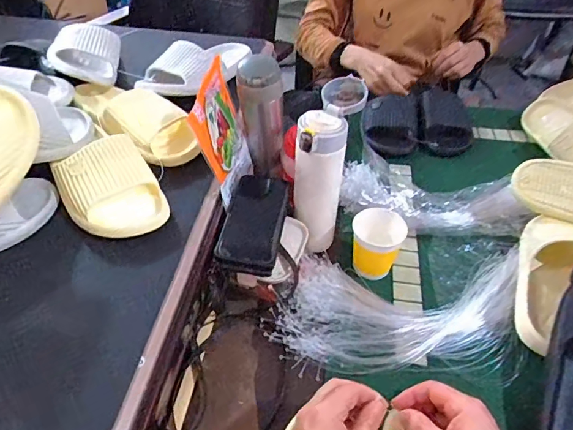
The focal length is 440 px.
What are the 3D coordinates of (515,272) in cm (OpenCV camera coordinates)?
(30.7, 7.7, 58.7)

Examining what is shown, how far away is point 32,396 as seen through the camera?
0.401 meters

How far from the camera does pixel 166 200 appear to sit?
1.832 ft

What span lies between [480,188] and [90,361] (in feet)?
2.120

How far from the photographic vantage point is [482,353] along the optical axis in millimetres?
551

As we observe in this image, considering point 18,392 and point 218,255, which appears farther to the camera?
point 218,255

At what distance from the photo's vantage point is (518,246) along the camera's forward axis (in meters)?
0.639

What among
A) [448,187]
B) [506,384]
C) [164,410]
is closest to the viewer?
[164,410]

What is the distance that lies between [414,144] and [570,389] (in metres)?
0.507

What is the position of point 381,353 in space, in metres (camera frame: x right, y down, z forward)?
(0.117, 0.171, 0.540)

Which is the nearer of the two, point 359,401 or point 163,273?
point 359,401

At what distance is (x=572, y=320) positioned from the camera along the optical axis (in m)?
0.495

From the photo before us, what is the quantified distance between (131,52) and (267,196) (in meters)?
0.500

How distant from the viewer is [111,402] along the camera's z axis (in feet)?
1.305

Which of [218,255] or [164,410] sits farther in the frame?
[218,255]

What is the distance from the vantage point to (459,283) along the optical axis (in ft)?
2.014

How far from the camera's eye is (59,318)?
0.451 metres

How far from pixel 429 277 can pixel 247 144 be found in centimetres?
33.4

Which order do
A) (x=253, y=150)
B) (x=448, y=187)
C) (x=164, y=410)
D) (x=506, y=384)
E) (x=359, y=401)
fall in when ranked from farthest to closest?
(x=448, y=187)
(x=253, y=150)
(x=506, y=384)
(x=164, y=410)
(x=359, y=401)

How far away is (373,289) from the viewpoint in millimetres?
603

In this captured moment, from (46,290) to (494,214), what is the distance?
0.604 meters

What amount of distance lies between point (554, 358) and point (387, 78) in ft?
1.900

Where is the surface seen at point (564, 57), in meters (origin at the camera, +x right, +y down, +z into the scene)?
(1.301, -0.736, 2.055)
